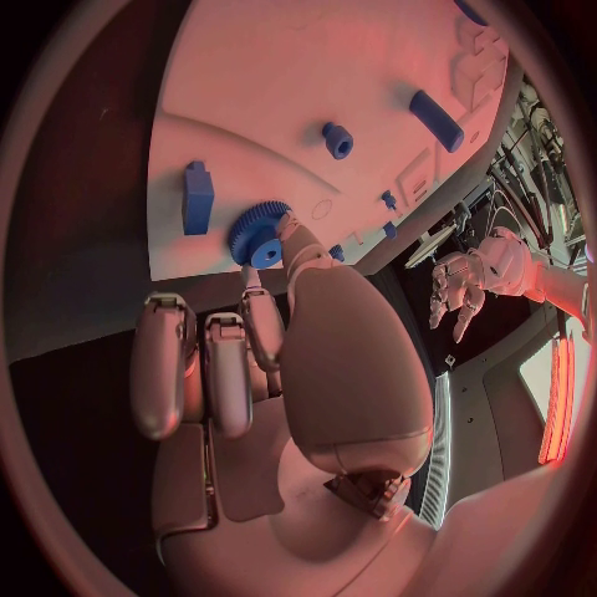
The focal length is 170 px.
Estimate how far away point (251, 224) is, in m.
0.111
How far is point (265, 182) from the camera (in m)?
0.099
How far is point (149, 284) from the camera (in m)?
0.115
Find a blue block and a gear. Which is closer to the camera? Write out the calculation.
Blue block: at (198, 198), depth ≈ 6.0 cm
Gear: at (258, 235), depth ≈ 12.0 cm
Compare the depths: 6.0 < 12.0
Closer: blue block
